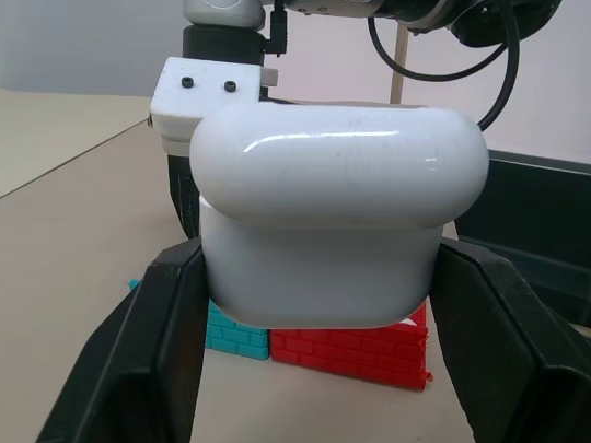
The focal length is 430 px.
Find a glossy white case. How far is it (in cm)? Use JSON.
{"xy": [335, 199], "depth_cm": 7.0}
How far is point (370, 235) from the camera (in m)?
0.083
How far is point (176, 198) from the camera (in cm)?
26.2
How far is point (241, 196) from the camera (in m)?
0.070
